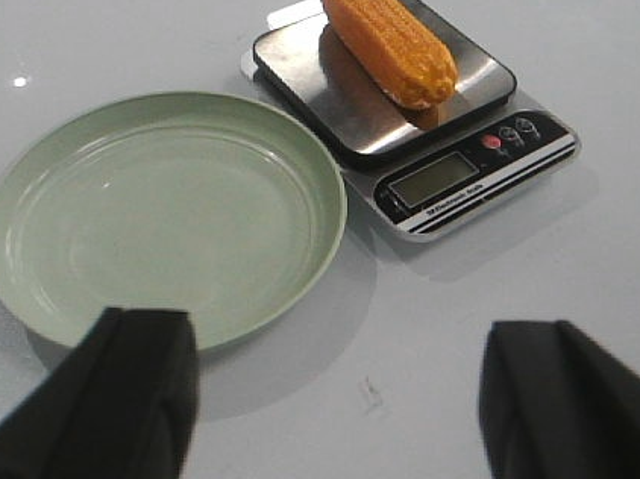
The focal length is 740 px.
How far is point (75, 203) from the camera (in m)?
0.435
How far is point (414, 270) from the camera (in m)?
0.422
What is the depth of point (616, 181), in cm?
47.7
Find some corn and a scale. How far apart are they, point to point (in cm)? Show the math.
Corn: at (402, 56), depth ≈ 43.5 cm
Scale: at (429, 170), depth ≈ 44.3 cm
Difference across the image ≈ 6.8 cm
Depth difference = 44.3 − 43.5 = 0.8 cm
Distance = √(difference across the image² + depth difference²) = √(6.8² + 0.8²) = 6.8 cm
